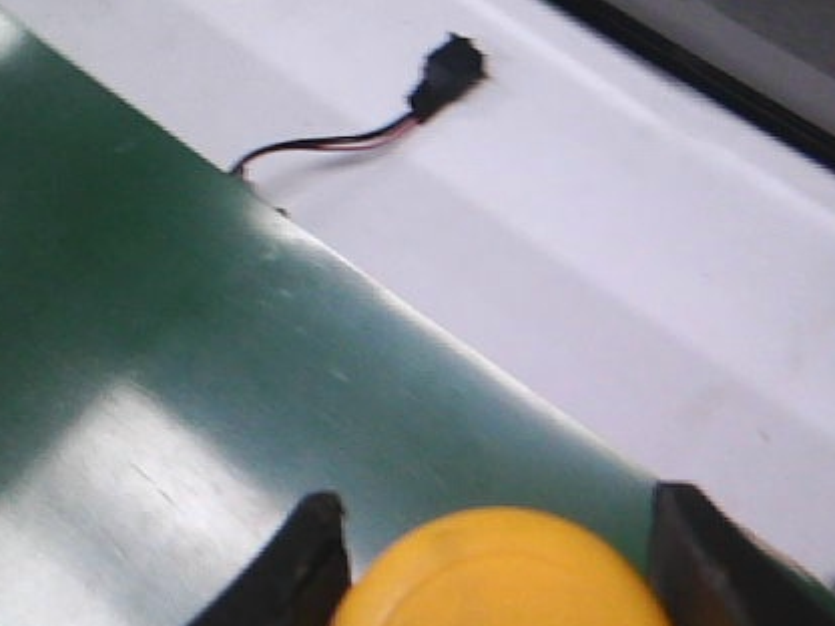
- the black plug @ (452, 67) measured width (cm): 2.1
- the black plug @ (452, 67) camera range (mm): 416
